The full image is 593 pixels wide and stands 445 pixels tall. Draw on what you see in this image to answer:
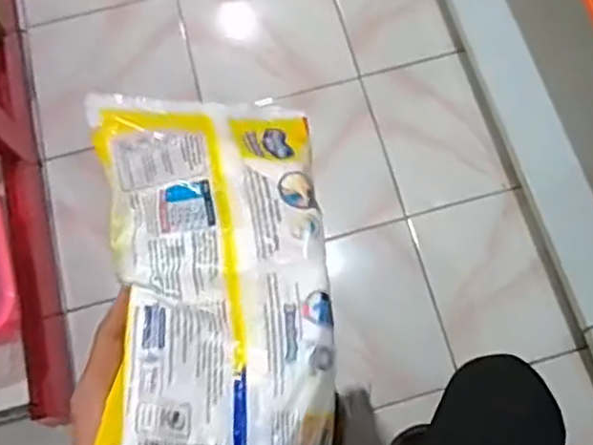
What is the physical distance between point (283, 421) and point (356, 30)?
1.07 meters

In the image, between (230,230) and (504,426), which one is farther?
(504,426)

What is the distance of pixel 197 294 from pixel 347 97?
0.89 meters

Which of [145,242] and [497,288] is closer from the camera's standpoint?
[145,242]

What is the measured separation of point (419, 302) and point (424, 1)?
0.57 metres

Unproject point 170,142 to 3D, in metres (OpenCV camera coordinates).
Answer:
(-0.076, -0.048, 0.437)

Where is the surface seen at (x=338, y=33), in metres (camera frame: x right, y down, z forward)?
(0.085, -0.355, 1.322)

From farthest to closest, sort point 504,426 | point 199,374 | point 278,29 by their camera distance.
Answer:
point 278,29, point 504,426, point 199,374

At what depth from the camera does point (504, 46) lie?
1176 mm

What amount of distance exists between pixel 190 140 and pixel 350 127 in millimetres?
816

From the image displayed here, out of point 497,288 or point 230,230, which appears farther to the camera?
point 497,288

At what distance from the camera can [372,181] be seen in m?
1.20

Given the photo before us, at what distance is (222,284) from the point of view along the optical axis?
0.41 metres

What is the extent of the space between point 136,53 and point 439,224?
0.66 metres

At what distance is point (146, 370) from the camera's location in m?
0.38

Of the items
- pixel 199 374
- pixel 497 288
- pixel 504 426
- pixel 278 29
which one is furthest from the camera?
pixel 278 29

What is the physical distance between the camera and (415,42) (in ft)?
4.14

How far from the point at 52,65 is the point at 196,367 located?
42.36 inches

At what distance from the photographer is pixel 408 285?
3.658 feet

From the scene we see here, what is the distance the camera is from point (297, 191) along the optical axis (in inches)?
16.90

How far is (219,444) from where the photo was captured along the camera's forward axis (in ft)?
1.19

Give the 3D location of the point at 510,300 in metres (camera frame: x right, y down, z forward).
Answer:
(0.345, 0.125, 1.067)

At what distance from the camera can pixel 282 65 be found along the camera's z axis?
1.32 meters
